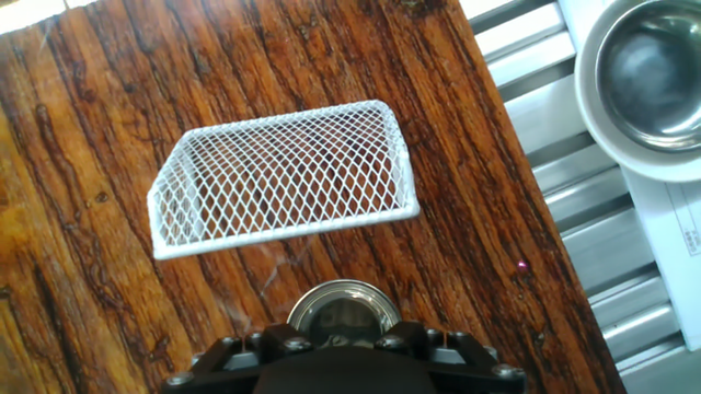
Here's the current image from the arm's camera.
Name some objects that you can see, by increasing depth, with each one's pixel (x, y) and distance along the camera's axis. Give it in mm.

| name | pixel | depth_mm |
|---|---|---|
| stainless steel bowl | [647, 72] | 269 |
| white wire mesh basket | [343, 166] | 280 |

